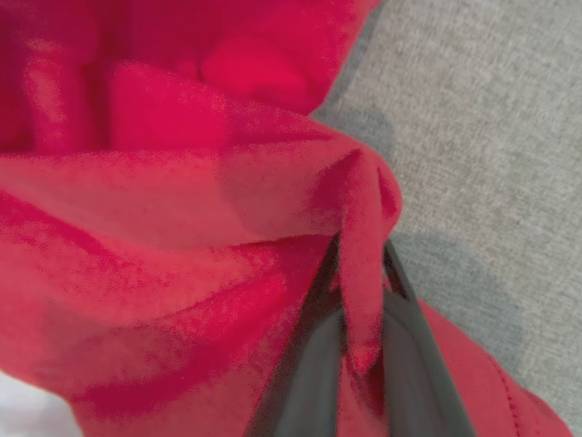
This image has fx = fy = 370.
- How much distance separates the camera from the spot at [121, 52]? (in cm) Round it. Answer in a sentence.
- Measured from the camera, the spot at [121, 52] is 12 cm away.
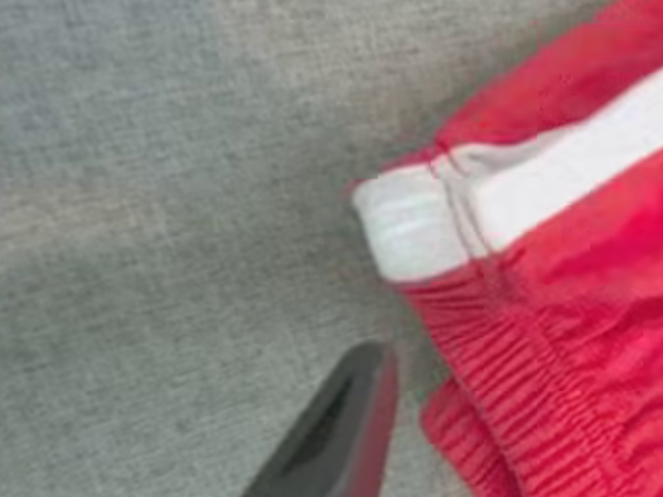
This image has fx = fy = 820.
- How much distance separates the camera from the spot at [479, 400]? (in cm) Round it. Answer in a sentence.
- Measured from the camera, the spot at [479, 400] is 15 cm away.
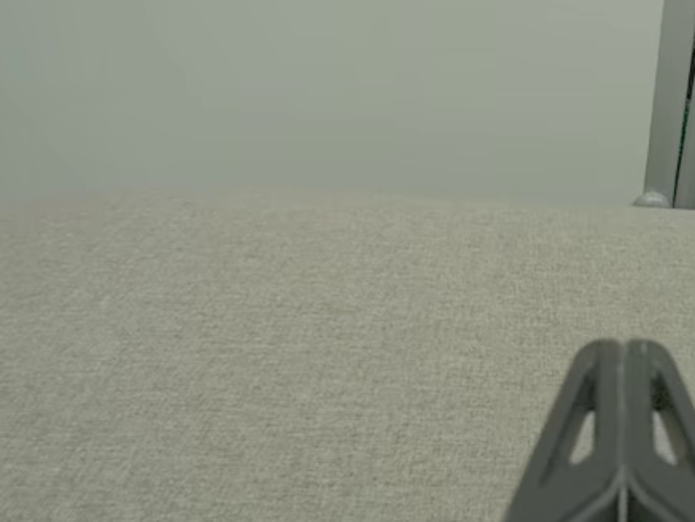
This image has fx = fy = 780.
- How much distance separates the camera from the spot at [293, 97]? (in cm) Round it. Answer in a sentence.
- Measured from the camera, the spot at [293, 97] is 80 cm away.
